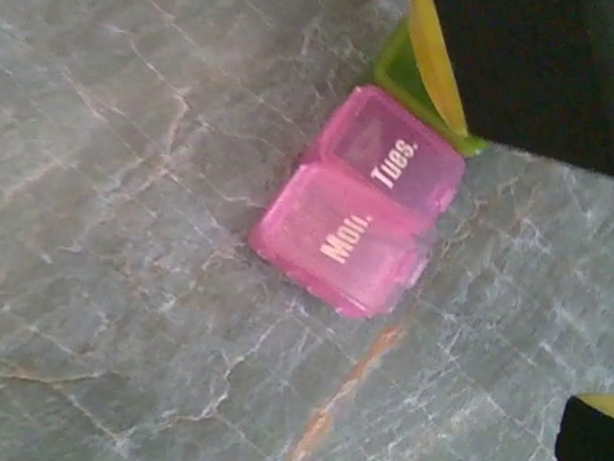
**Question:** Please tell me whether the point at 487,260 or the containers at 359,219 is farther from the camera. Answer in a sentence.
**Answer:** Looking at the point at 487,260 and the containers at 359,219, the one further back is the point at 487,260.

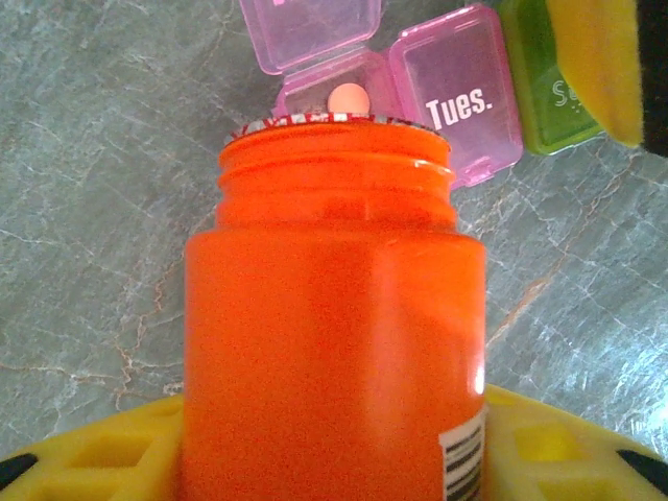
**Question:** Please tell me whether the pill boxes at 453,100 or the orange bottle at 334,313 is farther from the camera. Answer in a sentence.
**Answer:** Looking at the pill boxes at 453,100 and the orange bottle at 334,313, the one further back is the pill boxes.

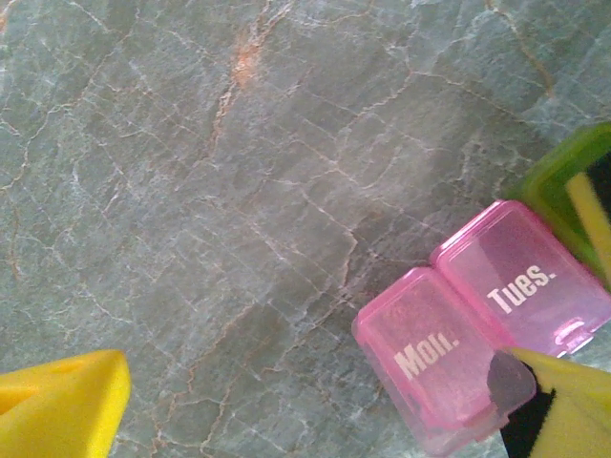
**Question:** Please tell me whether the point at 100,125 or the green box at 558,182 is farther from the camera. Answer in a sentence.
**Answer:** Looking at the point at 100,125 and the green box at 558,182, the one further back is the point at 100,125.

